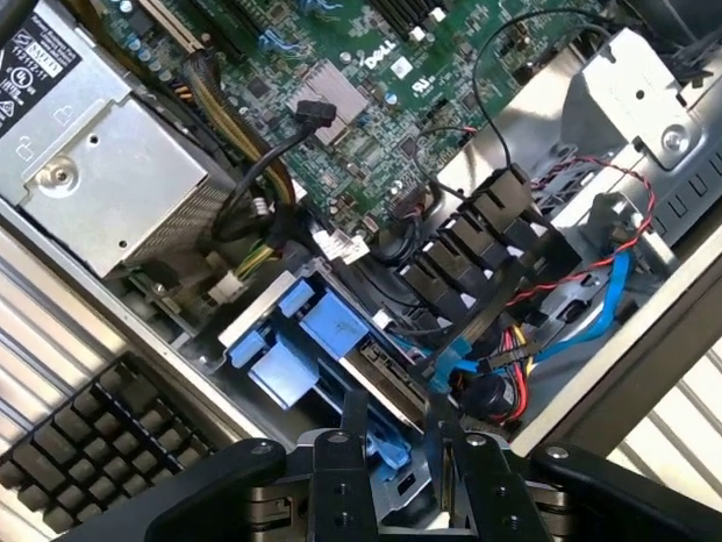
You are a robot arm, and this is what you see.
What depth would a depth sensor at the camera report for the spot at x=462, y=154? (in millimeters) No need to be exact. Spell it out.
Three hundred sixty-seven millimetres
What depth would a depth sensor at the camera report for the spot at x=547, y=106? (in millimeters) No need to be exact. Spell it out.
Three hundred seventy millimetres
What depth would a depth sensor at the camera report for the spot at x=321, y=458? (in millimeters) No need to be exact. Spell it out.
Ninety-seven millimetres
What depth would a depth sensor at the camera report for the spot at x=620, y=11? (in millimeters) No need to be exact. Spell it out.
Three hundred fifty-one millimetres
